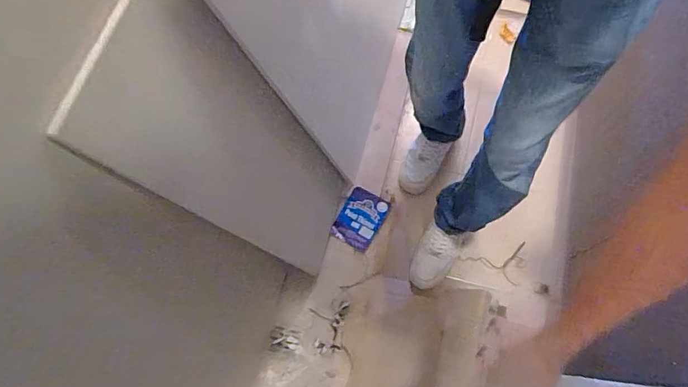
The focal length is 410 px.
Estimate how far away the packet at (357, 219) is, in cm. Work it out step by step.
Opposite edges: (374, 193), (345, 243)
Physical span ≈ 15.4 cm
Apparent span = √((374 − 345)² + (243 − 193)²) = 58 px
Distance from the camera = focal length × physical span / apparent span = 410 × 15.4 / 58 = 108.9 cm
